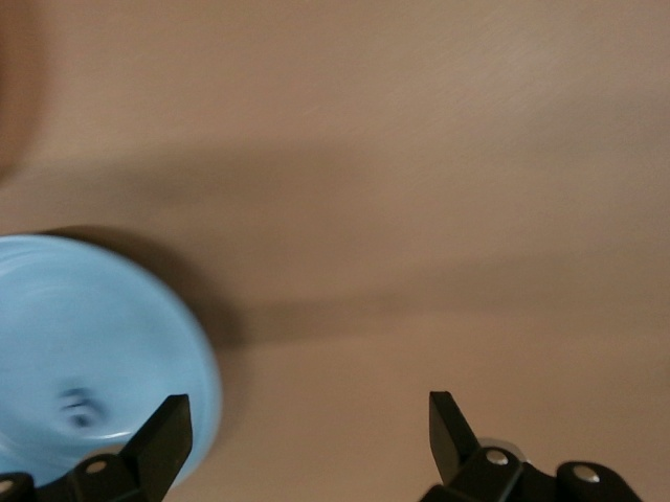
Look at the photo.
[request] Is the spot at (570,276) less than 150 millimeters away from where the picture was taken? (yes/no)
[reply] No
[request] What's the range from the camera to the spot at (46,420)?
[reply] About 281 millimeters
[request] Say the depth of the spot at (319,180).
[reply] About 240 millimeters
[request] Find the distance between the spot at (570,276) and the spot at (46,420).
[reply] About 367 millimeters
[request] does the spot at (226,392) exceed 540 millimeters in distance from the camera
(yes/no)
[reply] No
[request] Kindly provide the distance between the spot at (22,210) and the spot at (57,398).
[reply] About 130 millimeters
